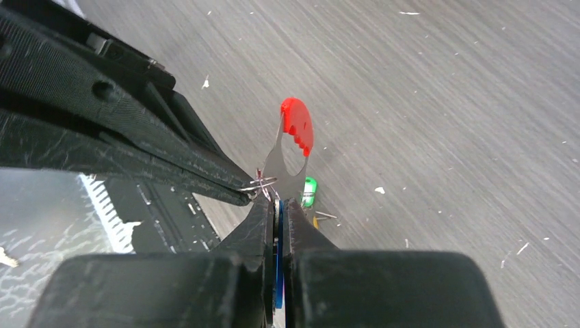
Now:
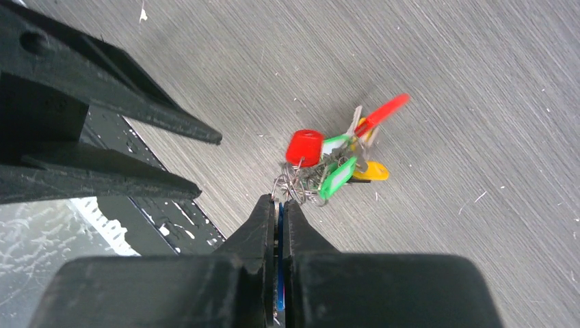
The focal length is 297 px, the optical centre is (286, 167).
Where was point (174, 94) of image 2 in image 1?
[219, 143]
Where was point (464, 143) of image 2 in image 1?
[494, 190]
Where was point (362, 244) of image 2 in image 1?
hidden
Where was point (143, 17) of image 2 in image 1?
[206, 85]
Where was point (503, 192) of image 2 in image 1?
[549, 244]
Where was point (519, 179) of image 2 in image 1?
[565, 230]
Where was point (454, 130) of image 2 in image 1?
[481, 177]
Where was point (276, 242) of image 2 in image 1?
on the gripper
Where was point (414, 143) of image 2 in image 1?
[442, 189]
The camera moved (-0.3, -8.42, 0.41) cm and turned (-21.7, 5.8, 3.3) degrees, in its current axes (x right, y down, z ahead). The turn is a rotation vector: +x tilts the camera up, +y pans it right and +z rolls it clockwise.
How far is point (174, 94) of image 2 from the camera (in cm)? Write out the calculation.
Match in image 1: (219, 143)
Lens distortion: small
Corrected for the turn = (219, 143) rotated by (21.7, -5.8, -3.3) degrees = (172, 23)
Shift in y = 23 - 94 = -71 px
Pixels from centre = 23 - 167 = -144 px
Depth = (focal length * move down - pixels from centre * move ahead) / shift = (297 * (-8.42) - (-144) * 0.41) / (-71) = (-2500.74 - (-59.04)) / (-71) = -2441.7 / (-71) = 34.4 cm
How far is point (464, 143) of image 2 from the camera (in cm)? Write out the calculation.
Match in image 1: (494, 190)
Lens distortion: small
Corrected for the turn = (494, 190) rotated by (21.7, -5.8, -3.3) degrees = (458, 65)
Shift in y = 65 - 143 = -78 px
Pixels from centre = 65 - 167 = -102 px
Depth = (focal length * move down - pixels from centre * move ahead) / shift = (297 * (-8.42) - (-102) * 0.41) / (-78) = (-2500.74 - (-41.82)) / (-78) = -2458.92 / (-78) = 31.5 cm
